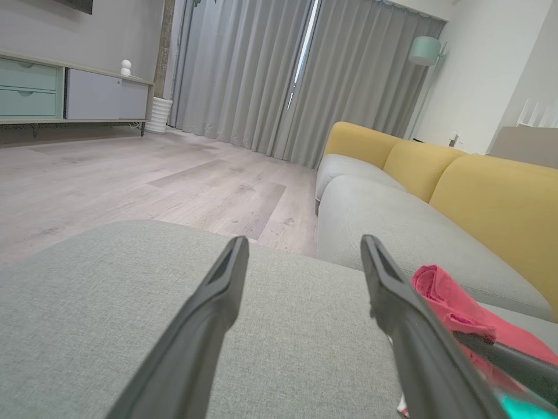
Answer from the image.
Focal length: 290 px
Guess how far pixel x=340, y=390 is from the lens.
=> 0.2 m.
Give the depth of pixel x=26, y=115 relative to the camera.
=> 1.6 m.
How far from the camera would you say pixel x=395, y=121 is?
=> 3.4 m.
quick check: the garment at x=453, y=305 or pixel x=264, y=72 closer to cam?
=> The garment at x=453, y=305.
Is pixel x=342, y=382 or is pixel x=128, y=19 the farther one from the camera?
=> Pixel x=128, y=19.
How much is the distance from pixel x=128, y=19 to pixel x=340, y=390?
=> 3.3 m.
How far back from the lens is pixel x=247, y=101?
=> 3.6 m.
